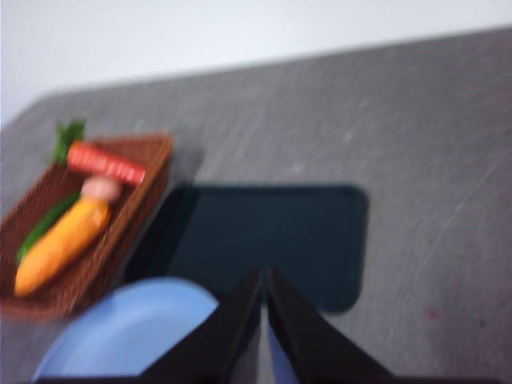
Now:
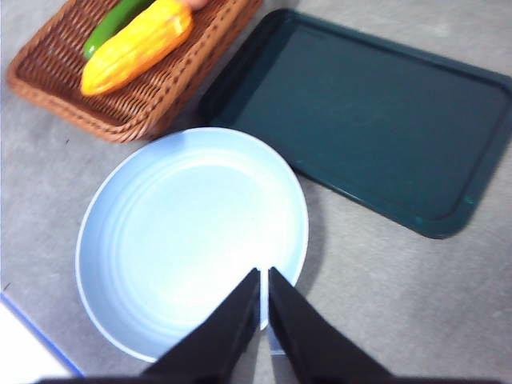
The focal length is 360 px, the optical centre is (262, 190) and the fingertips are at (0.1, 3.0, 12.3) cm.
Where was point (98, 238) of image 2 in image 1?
out of view
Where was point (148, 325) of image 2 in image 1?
out of view
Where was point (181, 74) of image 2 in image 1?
[101, 253]
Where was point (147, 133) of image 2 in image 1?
[78, 306]
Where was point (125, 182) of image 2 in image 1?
[65, 357]
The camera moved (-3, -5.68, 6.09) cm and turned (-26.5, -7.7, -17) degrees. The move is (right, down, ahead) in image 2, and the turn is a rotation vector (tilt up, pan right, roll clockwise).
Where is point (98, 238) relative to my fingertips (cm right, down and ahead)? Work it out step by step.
Match in image 1: out of view, so can't triangulate
Depth by eye ≈ 31.7 cm
Right of the camera = (x - centre x) × depth / focal length = (98 - 262) × 31.7 / 360 = -14.4 cm
Down from the camera = (y - centre y) × depth / focal length = (238 - 190) × 31.7 / 360 = 4.2 cm
Offset = (right, down, depth) - fingertips = (-14.4, 4.2, 31.7) - (0.1, 3.0, 12.3) = (-14.5, 1.2, 19.4) cm
Between the fingers? no
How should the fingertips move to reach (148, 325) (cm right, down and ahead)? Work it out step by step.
Match in image 1: out of view, so can't triangulate
Depth by eye ≈ 28.5 cm
Right of the camera = (x - centre x) × depth / focal length = (148 - 262) × 28.5 / 360 = -9.0 cm
Down from the camera = (y - centre y) × depth / focal length = (325 - 190) × 28.5 / 360 = 10.7 cm
Offset = (right, down, depth) - fingertips = (-9.0, 10.7, 28.5) - (0.1, 3.0, 12.3) = (-9.1, 7.7, 16.2) cm
Between the fingers? no
